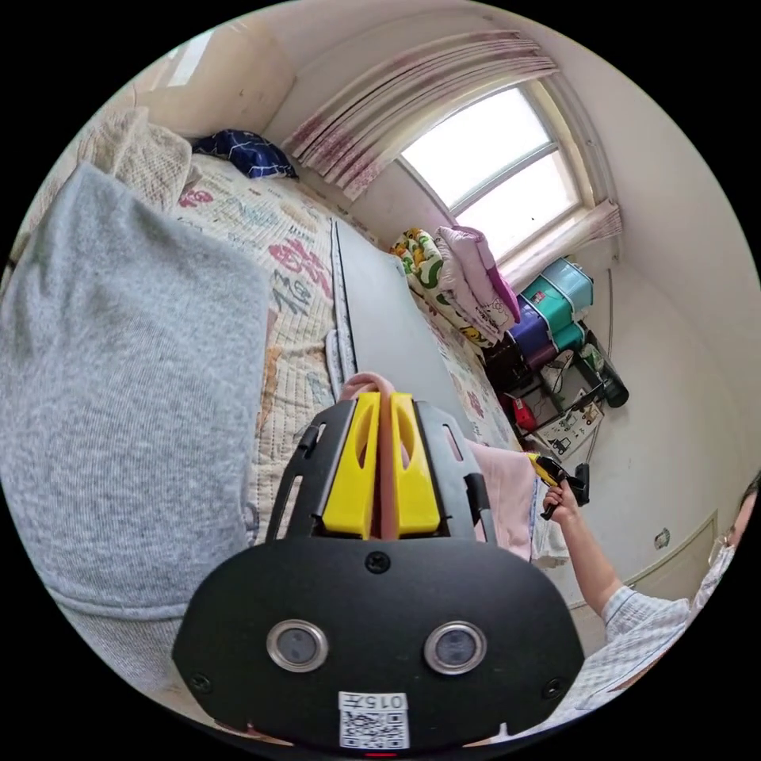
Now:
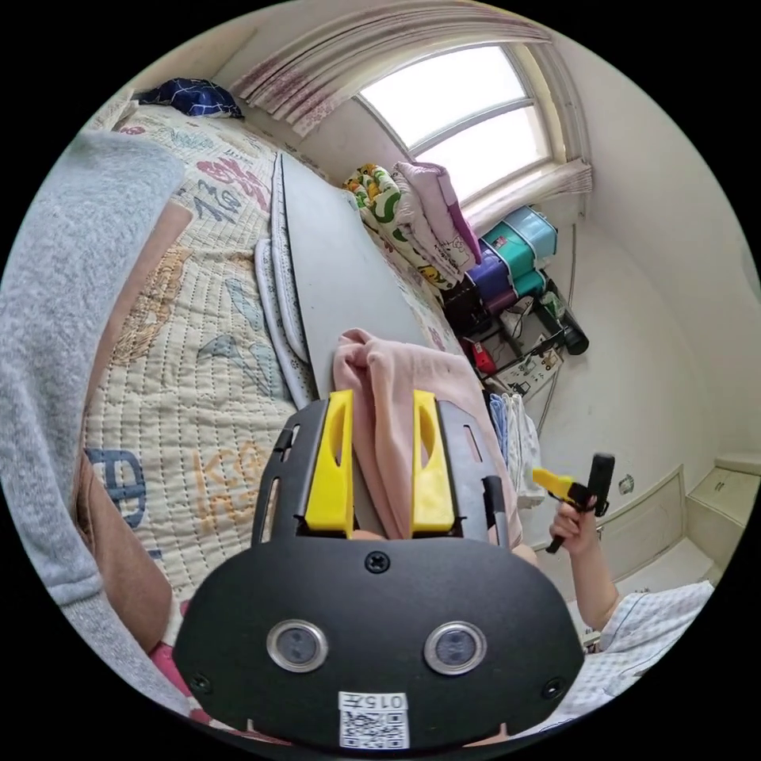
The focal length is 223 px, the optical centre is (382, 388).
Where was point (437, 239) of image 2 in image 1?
[478, 301]
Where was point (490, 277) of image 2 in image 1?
[530, 332]
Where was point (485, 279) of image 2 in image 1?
[525, 335]
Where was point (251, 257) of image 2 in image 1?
[323, 349]
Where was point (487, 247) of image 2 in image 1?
[526, 303]
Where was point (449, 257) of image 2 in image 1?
[490, 317]
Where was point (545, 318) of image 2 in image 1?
[585, 371]
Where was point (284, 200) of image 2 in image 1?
[344, 284]
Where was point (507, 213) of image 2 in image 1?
[544, 267]
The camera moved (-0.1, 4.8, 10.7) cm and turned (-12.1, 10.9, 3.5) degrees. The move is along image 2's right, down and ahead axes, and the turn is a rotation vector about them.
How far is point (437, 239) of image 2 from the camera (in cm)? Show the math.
In image 1: (478, 301)
Lens distortion: too large to triangulate
Estimated depth ≈ 130.8 cm
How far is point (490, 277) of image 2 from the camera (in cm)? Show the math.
In image 1: (530, 332)
Lens distortion: too large to triangulate
Estimated depth ≈ 198.9 cm
